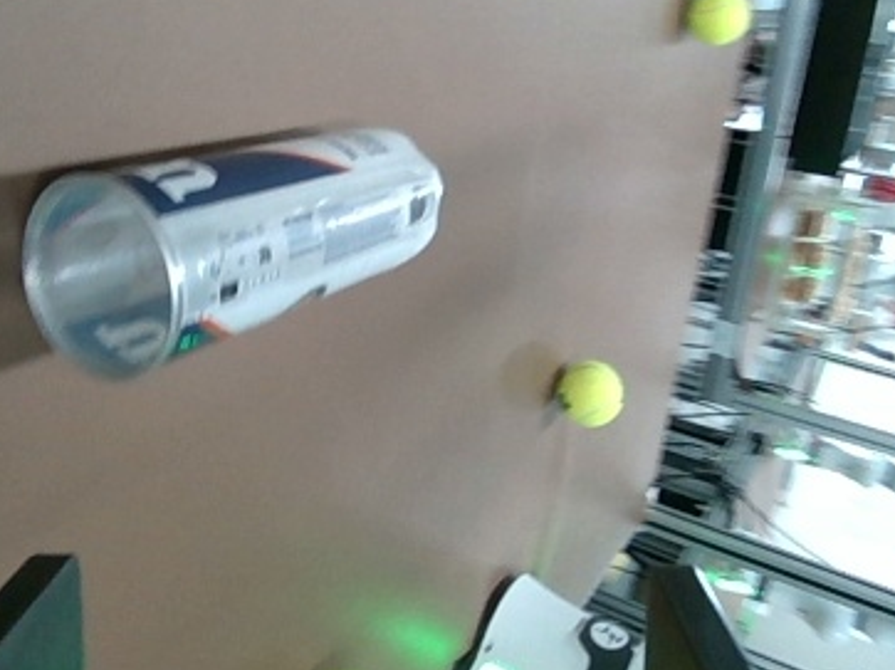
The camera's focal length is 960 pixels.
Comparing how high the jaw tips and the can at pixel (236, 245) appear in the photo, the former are lower.
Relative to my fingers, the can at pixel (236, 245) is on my left.
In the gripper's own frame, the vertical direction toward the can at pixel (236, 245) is up.
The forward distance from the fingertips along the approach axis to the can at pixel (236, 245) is 20 centimeters.
